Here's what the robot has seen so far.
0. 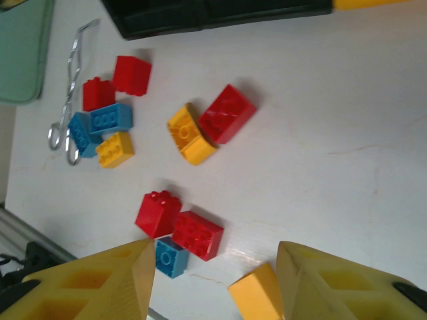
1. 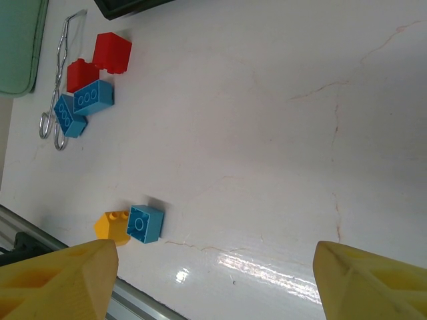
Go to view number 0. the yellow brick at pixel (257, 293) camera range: 212 mm
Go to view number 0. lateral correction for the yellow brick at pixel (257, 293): Right
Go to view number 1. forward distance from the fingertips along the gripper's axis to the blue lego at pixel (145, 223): 143 mm
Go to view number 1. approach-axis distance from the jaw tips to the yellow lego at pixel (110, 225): 155 mm
